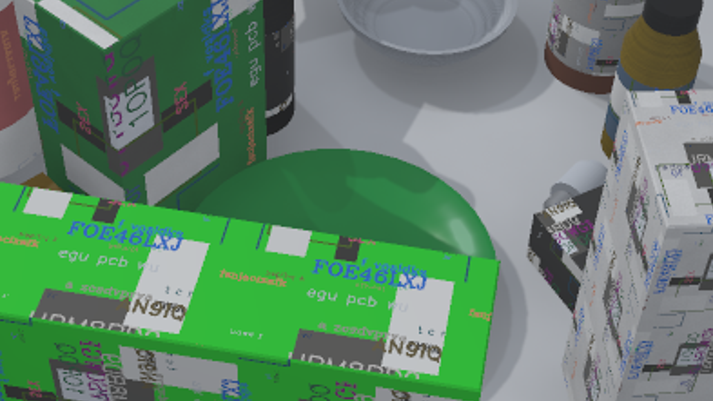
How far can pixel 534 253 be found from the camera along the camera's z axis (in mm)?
728

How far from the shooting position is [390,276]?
496mm

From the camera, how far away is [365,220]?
2.452 ft

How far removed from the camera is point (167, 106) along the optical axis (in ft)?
2.190

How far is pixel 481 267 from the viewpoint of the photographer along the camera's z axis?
500 mm

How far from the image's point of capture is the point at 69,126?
2.219 feet

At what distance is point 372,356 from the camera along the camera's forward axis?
18.62 inches
